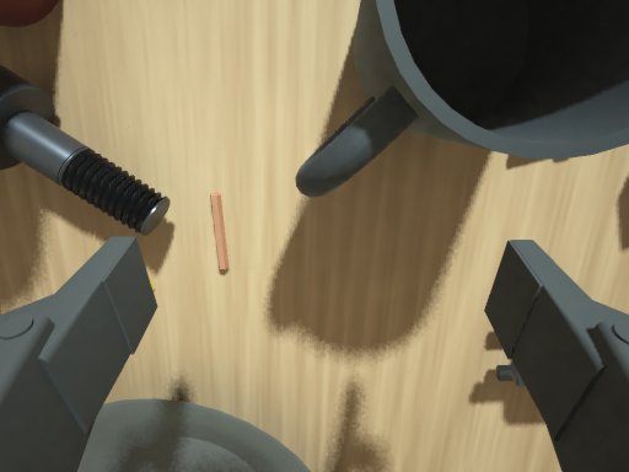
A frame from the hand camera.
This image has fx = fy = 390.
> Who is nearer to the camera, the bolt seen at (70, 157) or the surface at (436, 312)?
the bolt seen at (70, 157)
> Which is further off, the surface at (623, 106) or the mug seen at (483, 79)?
the mug seen at (483, 79)
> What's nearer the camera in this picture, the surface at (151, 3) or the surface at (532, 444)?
the surface at (151, 3)
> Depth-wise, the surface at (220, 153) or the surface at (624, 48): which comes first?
the surface at (624, 48)
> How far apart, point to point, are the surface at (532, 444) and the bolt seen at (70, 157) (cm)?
26.5 cm
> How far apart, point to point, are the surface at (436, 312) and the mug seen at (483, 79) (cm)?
10.7 cm
